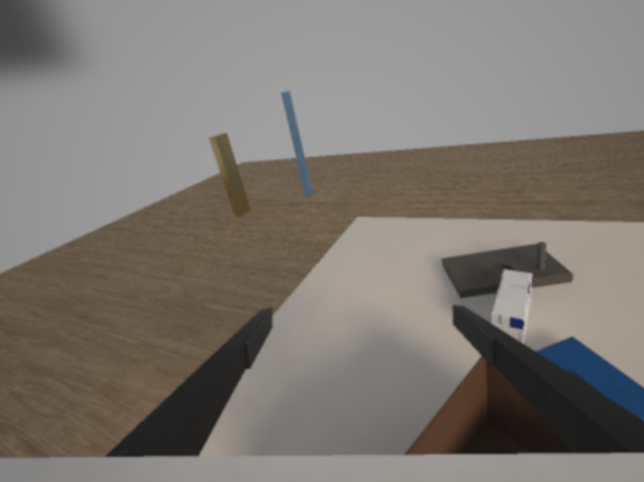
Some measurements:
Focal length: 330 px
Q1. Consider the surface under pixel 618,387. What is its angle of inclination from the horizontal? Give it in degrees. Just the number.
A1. 0

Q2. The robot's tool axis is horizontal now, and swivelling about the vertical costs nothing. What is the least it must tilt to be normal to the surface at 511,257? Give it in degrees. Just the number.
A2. 89

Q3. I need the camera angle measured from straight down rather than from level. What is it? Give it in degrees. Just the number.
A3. 63

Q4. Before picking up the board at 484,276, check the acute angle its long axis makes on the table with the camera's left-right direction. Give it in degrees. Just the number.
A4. 2

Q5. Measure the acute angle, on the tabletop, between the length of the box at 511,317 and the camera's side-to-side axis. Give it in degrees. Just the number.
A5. 55

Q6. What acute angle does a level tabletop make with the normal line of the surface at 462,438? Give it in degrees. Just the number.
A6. 0

